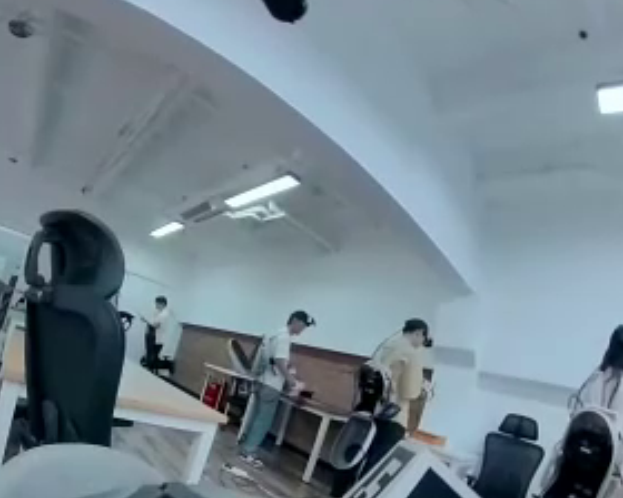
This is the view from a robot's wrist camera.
> Distance of the surface at (150, 283) from the lens? Round it.
5.2 meters
> Distance of the surface at (274, 90) from the lens? Round it.
1.5 meters
> Distance of the surface at (185, 36) from the lens? Round it.
1.2 meters
> Distance of the surface at (408, 281) from the lens? Round it.
3.8 meters
> Distance of the surface at (343, 361) from the lens? Round it.
3.9 meters
> Distance of the surface at (337, 294) from the lens? Round it.
4.3 meters
> How far are the surface at (343, 361) and the surface at (185, 36) from each other? Round it.
3.5 meters
